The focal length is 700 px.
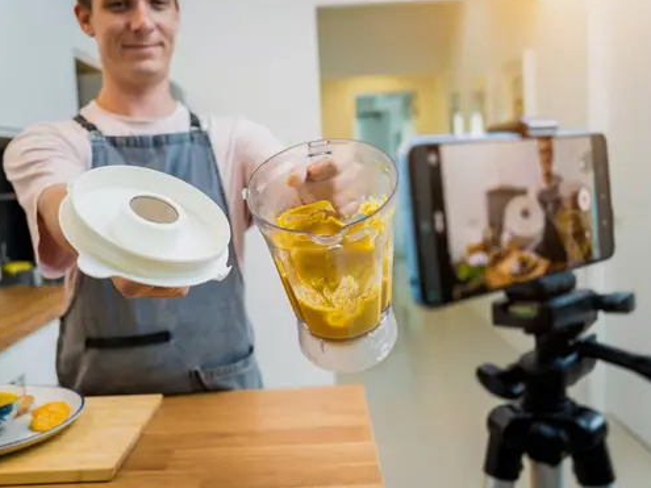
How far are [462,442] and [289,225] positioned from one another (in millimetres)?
1827

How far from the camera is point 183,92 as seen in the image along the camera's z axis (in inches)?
91.1

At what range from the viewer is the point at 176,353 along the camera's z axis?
0.83 metres

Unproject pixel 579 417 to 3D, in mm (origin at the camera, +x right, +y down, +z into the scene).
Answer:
(283, 194, 791)

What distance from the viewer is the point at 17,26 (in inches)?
53.7

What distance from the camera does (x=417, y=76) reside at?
443cm

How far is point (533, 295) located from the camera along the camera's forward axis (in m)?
0.71

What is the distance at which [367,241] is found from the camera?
18.1 inches

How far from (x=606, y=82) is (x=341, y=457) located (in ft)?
6.54

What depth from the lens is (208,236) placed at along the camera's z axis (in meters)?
0.47

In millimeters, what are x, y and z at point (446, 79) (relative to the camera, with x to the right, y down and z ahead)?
(736, -1001, 4297)

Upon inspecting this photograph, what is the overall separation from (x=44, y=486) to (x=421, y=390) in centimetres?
216

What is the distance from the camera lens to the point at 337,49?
164 inches

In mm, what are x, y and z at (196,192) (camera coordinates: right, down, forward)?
(-91, -36, 492)

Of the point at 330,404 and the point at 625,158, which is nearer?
the point at 330,404

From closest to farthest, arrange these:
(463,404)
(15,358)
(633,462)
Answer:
(15,358)
(633,462)
(463,404)

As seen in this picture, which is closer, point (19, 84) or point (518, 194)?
point (518, 194)

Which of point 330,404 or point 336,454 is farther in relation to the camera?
point 330,404

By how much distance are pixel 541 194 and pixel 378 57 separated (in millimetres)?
3650

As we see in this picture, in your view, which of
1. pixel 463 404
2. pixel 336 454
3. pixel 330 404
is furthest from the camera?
pixel 463 404

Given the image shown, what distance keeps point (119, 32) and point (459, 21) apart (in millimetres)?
3681

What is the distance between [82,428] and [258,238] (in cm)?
156

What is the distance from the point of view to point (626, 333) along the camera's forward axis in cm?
220
